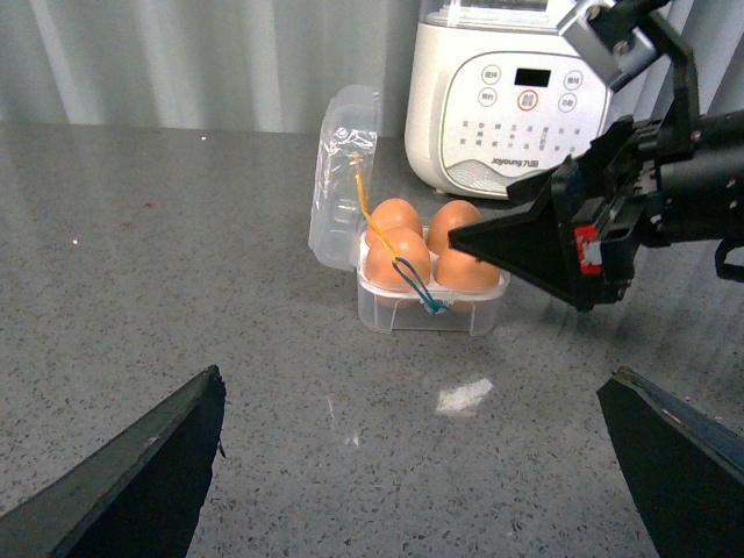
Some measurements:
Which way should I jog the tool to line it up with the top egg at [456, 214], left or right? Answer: Right, judging by the image.
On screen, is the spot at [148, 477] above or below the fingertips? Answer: The spot at [148, 477] appears below the fingertips in the picture.
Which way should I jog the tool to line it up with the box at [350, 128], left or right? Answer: Left, judging by the image.
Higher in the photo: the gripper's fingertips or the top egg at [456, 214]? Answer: The top egg at [456, 214] is higher in the photo.
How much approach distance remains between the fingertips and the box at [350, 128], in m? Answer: It's 0.175 metres.
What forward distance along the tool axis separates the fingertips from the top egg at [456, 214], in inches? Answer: 9.2 inches.
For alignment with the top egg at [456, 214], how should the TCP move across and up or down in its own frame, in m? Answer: The gripper should go 0.051 metres to the right and 0.051 metres down.
